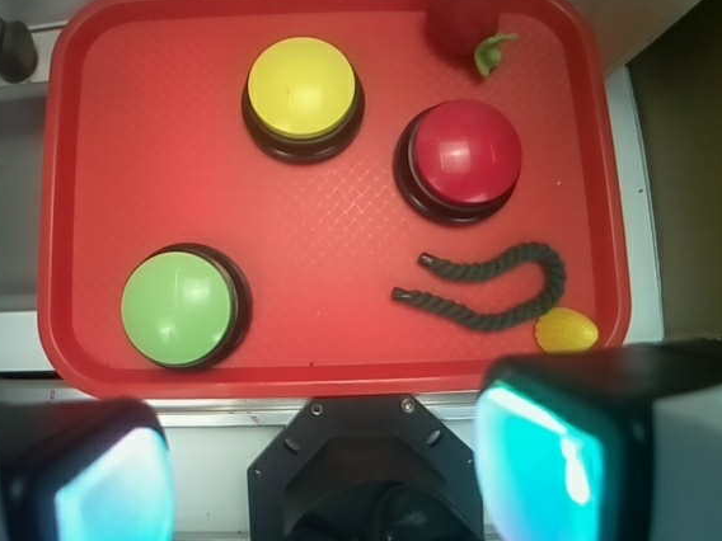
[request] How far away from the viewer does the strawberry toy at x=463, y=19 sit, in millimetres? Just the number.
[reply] 279
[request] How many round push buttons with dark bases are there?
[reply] There are three round push buttons.
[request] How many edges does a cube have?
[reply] A cube has twelve edges.
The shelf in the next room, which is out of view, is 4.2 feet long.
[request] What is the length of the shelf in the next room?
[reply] The shelf in the next room is 4.2 feet long.
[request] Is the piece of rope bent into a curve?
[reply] Yes, the rope is bent into a curve.
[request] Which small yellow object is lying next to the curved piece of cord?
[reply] A small toy corn cob is lying next to the cord.
